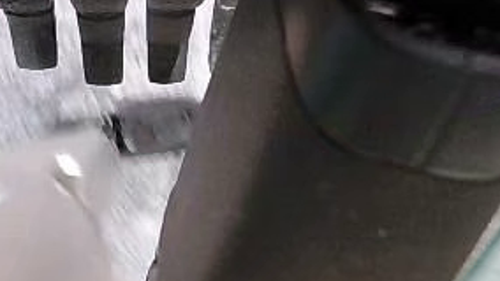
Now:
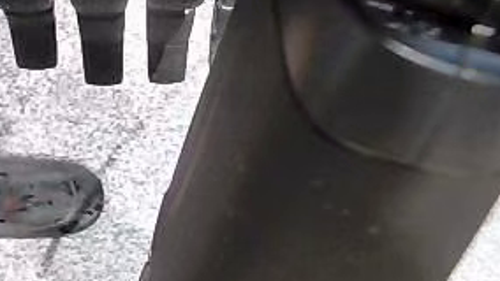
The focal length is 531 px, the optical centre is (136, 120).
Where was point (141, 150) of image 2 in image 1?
hidden
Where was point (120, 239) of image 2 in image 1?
hidden
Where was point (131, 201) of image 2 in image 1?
hidden
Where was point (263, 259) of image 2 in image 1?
on the gripper
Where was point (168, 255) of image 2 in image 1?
on the gripper
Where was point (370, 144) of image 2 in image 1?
on the gripper
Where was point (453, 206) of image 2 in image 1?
on the gripper
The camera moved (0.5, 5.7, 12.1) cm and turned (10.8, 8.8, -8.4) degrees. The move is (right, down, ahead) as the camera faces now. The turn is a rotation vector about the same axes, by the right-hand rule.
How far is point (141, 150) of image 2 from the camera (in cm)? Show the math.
Match in image 1: hidden, so can't triangulate
Estimated depth ≈ 51.1 cm
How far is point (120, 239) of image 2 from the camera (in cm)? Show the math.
Match in image 1: hidden, so can't triangulate
Estimated depth ≈ 49.5 cm
